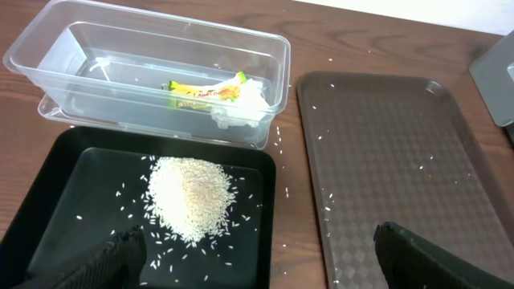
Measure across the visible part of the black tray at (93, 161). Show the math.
True size: about 27.7 cm
Edges: (21, 207), (272, 207)
Size in pixels = 272 - 21 = 251 px
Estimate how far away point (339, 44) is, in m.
0.53
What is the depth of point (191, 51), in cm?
40.3
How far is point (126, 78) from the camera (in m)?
0.42
